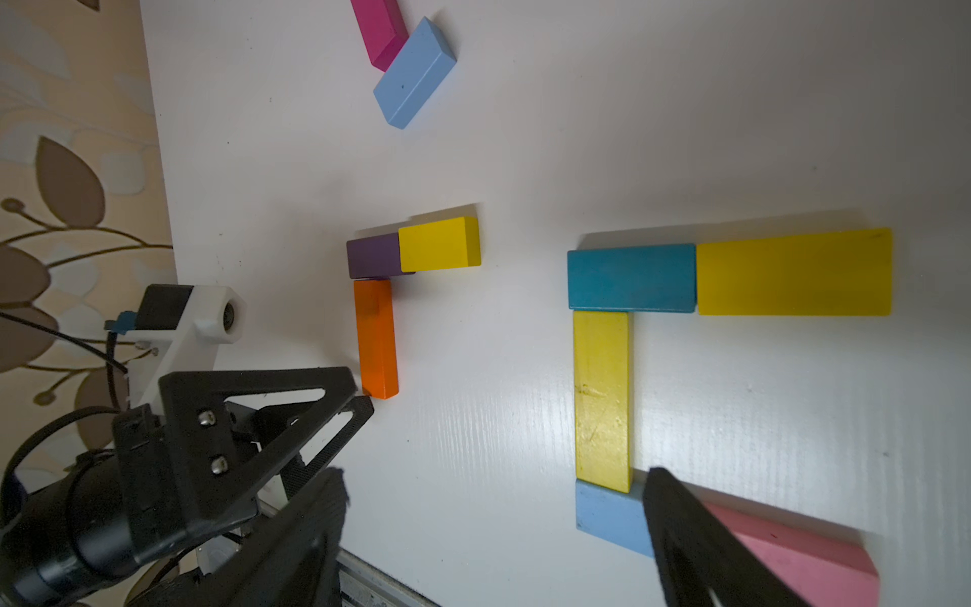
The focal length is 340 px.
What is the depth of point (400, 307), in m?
0.264
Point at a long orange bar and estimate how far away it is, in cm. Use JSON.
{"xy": [372, 292], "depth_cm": 26.4}
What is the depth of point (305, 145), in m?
0.305
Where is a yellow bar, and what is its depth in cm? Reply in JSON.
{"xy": [602, 330], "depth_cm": 17.7}
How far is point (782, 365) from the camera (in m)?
0.149
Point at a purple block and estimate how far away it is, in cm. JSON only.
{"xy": [372, 254], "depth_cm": 26.0}
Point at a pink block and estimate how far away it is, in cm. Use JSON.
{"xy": [382, 22], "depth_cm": 23.2}
